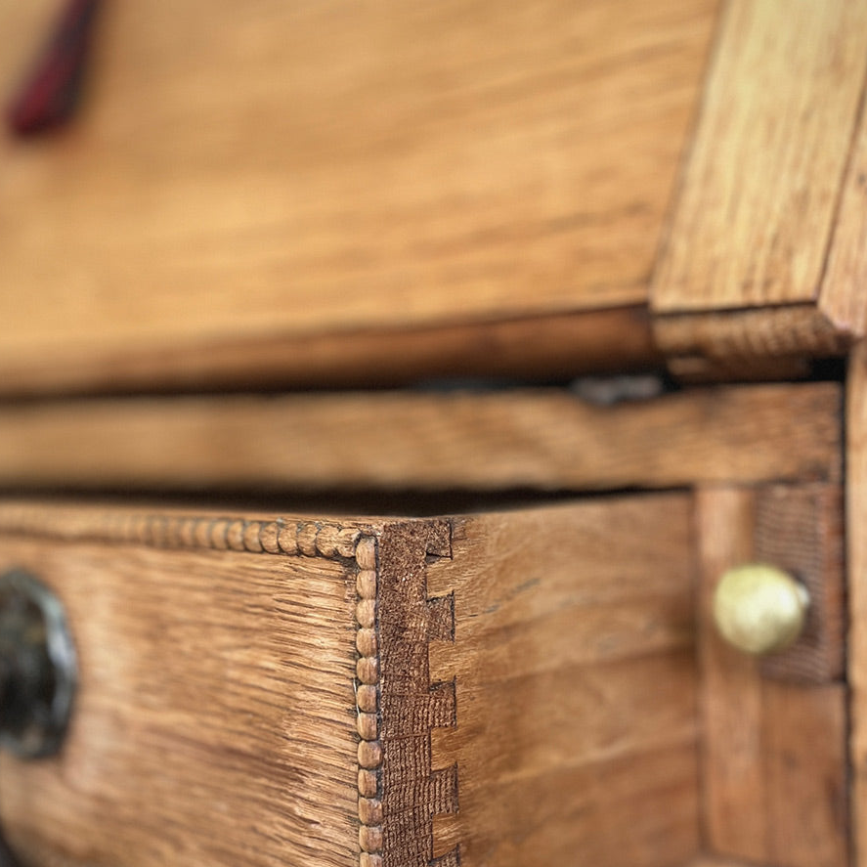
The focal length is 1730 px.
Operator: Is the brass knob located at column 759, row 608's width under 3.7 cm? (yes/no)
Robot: Yes
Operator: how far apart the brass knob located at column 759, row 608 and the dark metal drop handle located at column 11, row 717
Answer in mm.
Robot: 177 mm
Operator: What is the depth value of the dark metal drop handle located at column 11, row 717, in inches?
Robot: 16.1 in
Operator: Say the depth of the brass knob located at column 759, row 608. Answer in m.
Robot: 0.391 m
